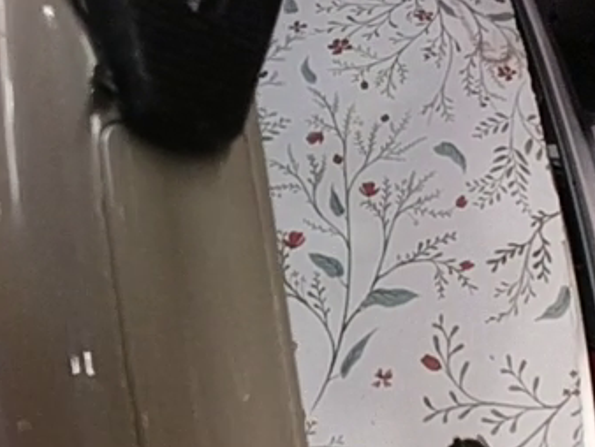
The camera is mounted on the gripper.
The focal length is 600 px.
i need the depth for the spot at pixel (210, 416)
Approximately 6.7 centimetres.
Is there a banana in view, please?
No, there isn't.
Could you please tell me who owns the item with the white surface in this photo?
I'm sorry, but the photo can't show who owns it.
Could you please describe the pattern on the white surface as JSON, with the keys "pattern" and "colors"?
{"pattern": "floral with branches and leaves", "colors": ["red", "gray-green"]}
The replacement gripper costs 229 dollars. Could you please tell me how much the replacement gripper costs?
229 dollars
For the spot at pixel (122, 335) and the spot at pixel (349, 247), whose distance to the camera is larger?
The spot at pixel (349, 247).
